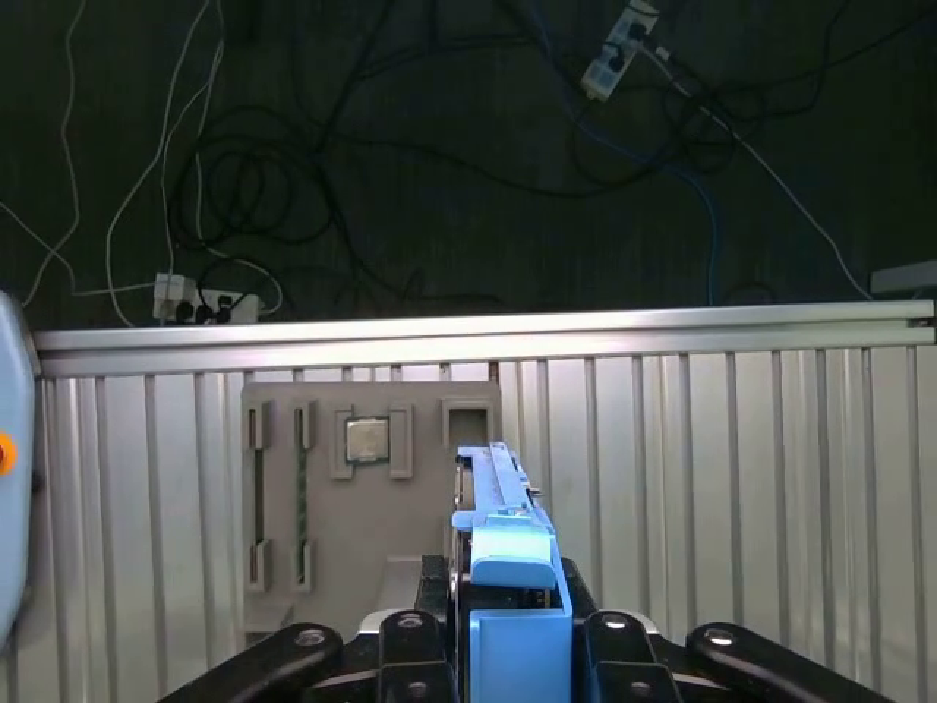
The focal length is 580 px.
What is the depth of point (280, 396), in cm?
46.0
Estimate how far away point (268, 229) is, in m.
1.307
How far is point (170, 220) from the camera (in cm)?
130.6
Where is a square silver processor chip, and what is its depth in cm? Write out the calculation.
Pixel: (366, 432)
Endpoints: (367, 418), (367, 462)
Size in the image = 462 − 418 = 44 px
Physical size ≈ 3.5 cm
Depth = focal length × physical size / size in the image = 580 × 3.5 / 44 = 46.1 cm
